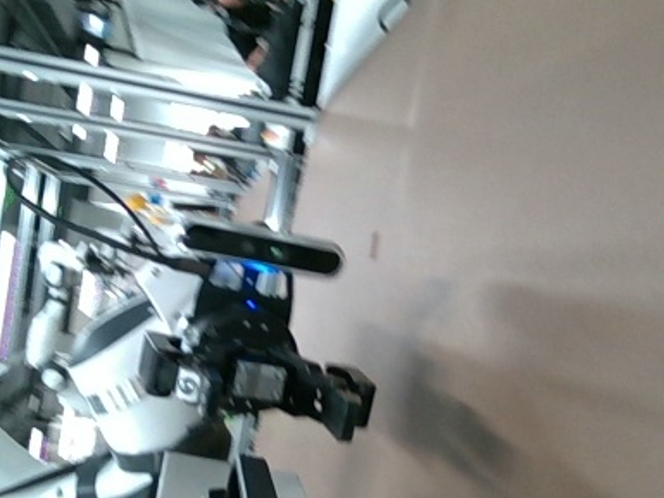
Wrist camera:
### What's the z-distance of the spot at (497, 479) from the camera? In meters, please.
0.38 m.

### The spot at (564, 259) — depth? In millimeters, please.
360 mm.

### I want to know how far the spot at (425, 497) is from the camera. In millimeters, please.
475 mm.

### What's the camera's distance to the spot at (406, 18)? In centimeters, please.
78 cm.

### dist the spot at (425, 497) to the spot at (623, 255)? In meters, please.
0.25 m.

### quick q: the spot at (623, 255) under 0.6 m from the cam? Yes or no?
Yes.

